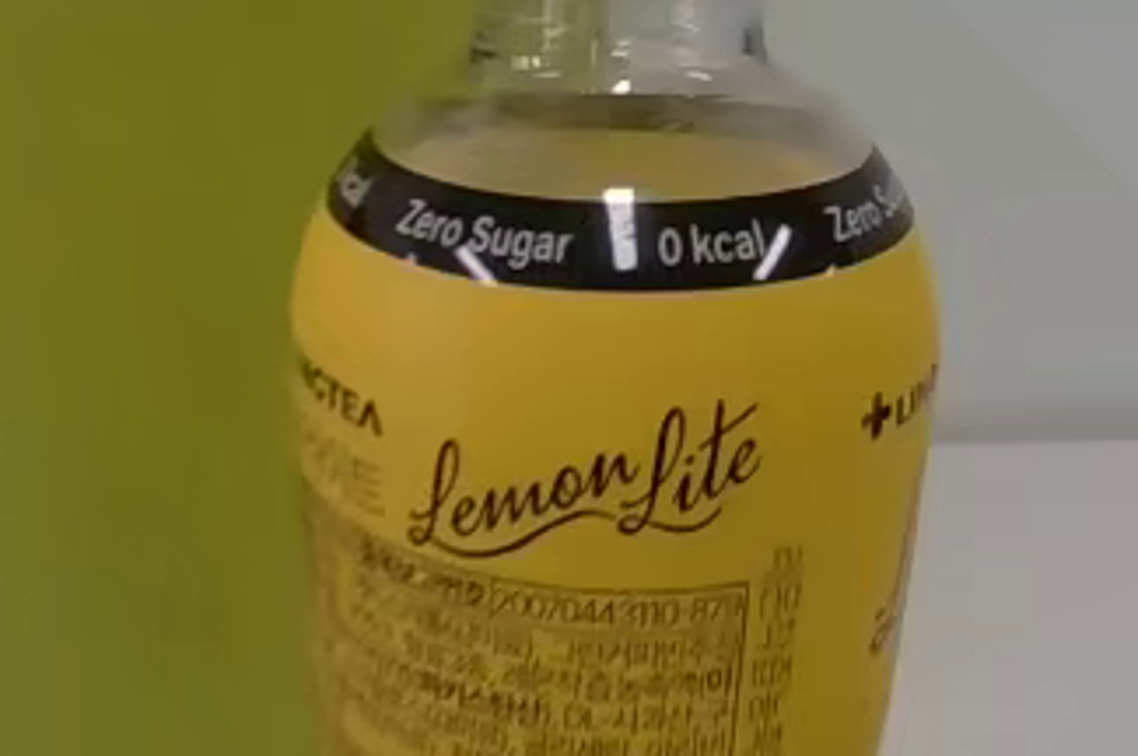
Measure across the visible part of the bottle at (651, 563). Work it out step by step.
True size ≈ 5.6 cm
Endpoints: (309, 563), (908, 563)
Apparent size = 908 − 309 = 599 px
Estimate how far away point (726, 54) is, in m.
0.116
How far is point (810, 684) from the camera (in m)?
0.122
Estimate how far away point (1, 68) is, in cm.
19.7
